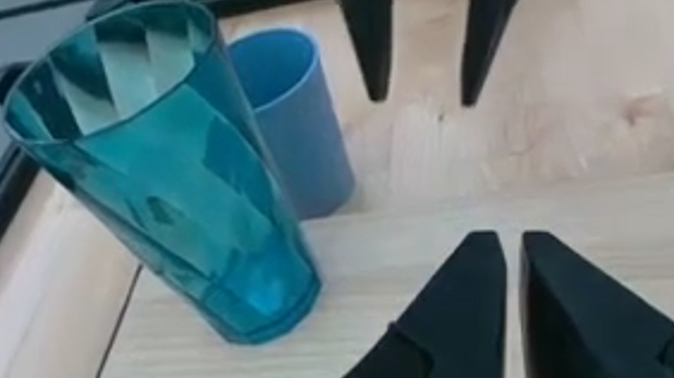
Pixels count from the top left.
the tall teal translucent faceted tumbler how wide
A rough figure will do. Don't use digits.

Seven centimetres.

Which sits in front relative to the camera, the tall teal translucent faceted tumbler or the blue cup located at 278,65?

The tall teal translucent faceted tumbler.

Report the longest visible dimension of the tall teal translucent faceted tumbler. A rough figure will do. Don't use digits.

Seventeen centimetres.

